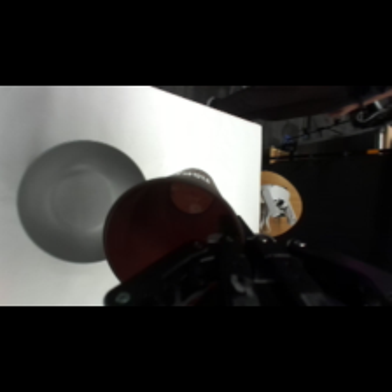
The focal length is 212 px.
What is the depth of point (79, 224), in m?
0.333
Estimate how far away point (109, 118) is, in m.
0.366
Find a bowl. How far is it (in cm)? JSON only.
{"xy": [65, 196], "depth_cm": 32.3}
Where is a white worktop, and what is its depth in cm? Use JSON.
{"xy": [202, 140], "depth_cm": 48.7}
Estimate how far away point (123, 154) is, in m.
0.321
